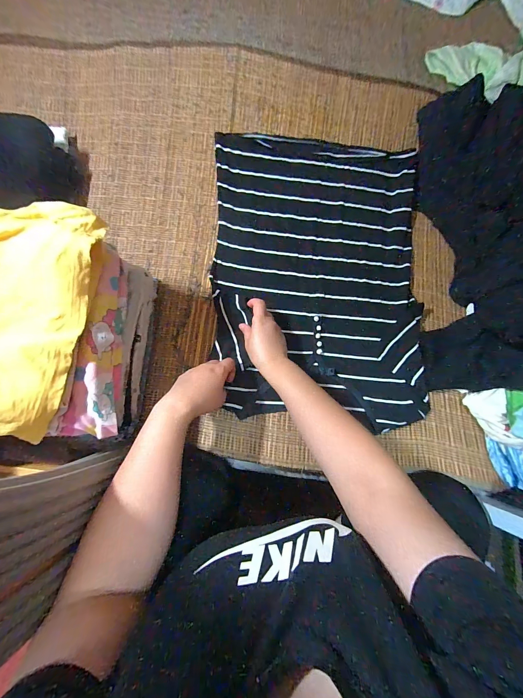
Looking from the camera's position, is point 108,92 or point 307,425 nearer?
point 307,425

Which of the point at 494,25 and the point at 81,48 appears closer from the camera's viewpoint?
the point at 81,48

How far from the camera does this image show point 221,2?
0.600m

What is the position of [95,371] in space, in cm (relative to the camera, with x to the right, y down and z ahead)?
(-19.3, 2.6, 33.1)

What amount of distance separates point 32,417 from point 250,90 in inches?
25.62

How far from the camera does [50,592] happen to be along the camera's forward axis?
0.816 feet

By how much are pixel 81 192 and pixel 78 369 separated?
0.394m

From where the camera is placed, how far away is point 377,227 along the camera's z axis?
55.8 cm

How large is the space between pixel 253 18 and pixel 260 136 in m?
0.279

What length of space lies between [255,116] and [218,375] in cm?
50.8

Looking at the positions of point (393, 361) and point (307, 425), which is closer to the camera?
point (307, 425)

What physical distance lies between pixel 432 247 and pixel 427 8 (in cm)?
61.3

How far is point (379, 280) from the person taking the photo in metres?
0.542

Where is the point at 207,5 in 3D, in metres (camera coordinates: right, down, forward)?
(-0.114, -0.726, 0.600)

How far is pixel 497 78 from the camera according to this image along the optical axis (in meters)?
0.593

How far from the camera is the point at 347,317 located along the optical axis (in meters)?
0.522

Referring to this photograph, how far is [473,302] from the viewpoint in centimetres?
51.9

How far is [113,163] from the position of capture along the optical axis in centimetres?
54.0

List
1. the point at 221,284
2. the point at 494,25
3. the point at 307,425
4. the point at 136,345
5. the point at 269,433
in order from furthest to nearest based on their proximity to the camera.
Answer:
the point at 494,25
the point at 221,284
the point at 269,433
the point at 136,345
the point at 307,425

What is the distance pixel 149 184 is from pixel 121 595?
2.010 ft

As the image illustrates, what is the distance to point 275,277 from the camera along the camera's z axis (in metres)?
0.530

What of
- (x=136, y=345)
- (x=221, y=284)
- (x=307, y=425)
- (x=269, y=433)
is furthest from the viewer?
(x=221, y=284)

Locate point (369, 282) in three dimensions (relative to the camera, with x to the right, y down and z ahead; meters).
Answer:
(0.204, -0.125, 0.538)
